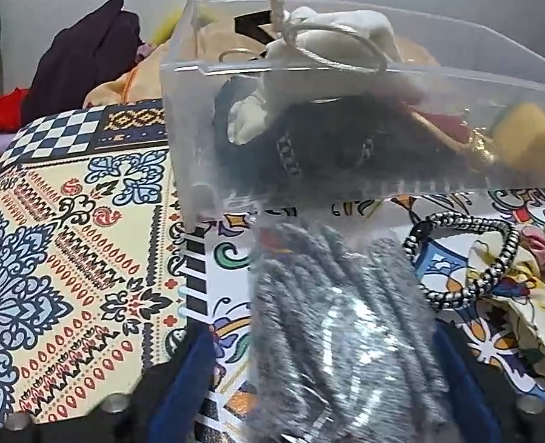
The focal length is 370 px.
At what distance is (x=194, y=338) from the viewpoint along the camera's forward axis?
0.333 feet

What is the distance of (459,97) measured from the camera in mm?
144

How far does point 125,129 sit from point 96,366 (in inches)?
6.92

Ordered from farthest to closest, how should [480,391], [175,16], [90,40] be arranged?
1. [175,16]
2. [90,40]
3. [480,391]

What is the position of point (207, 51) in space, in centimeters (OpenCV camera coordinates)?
(-5.2, -12.6, 25.5)

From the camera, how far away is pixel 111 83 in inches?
25.46

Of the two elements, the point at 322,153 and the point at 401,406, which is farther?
the point at 322,153

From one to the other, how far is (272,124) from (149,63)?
27.21 inches

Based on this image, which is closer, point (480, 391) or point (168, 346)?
point (480, 391)

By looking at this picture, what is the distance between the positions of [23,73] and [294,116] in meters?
1.756

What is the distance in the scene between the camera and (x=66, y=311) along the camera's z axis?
134 millimetres

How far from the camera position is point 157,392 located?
79 millimetres

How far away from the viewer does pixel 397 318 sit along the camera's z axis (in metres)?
0.108

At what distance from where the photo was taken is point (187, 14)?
7.26 inches

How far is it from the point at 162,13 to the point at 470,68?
1.408m

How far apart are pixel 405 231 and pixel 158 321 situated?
117mm

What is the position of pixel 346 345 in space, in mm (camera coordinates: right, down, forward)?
(21, 36, 103)

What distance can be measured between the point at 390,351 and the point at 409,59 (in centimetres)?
27.1

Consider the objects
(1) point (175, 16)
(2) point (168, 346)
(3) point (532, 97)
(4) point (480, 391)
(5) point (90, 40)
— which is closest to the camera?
(4) point (480, 391)

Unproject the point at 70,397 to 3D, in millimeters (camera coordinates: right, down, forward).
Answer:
(-73, 60, 107)

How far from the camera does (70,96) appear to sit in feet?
2.145

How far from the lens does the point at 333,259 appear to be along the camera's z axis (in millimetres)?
123

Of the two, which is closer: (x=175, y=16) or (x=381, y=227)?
(x=381, y=227)
